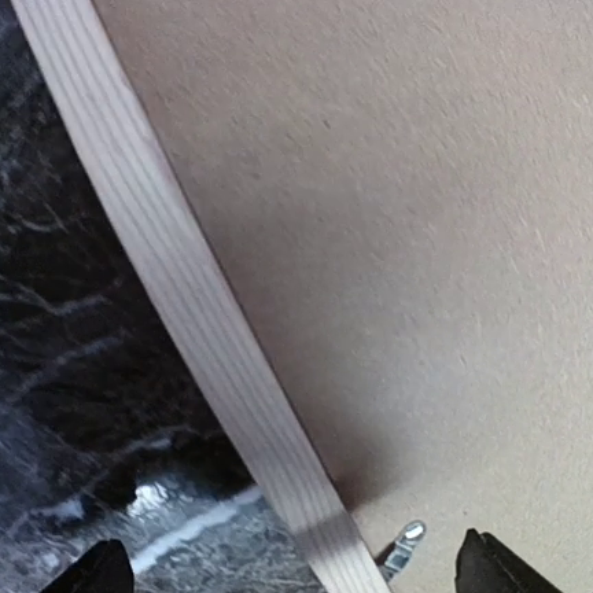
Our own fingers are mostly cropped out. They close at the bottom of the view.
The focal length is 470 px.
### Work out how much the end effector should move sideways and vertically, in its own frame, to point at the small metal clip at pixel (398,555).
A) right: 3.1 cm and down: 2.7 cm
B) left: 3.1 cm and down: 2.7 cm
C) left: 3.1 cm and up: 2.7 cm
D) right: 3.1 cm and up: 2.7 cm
A

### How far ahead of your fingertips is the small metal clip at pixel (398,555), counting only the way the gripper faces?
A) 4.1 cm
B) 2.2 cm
B

